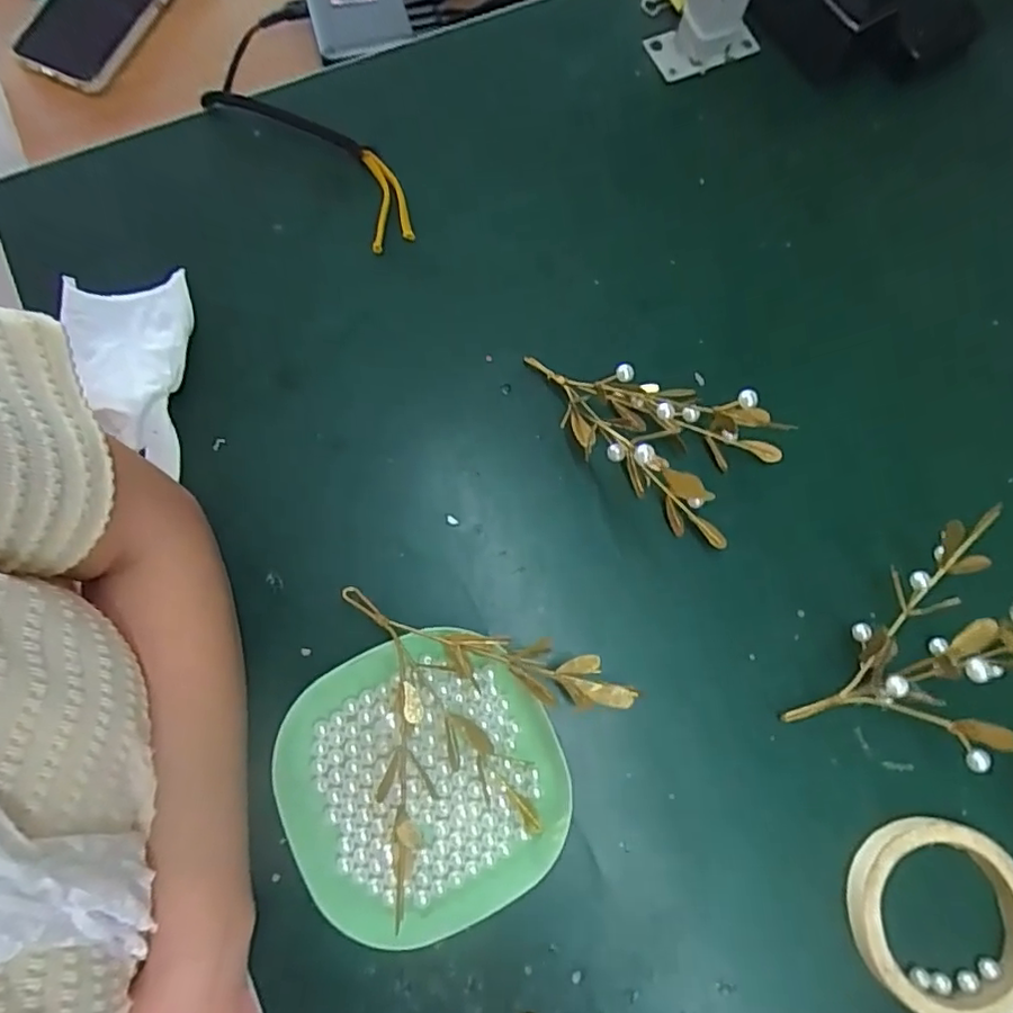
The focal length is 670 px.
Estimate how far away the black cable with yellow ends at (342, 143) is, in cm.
46.5
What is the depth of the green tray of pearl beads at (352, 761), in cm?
36.4
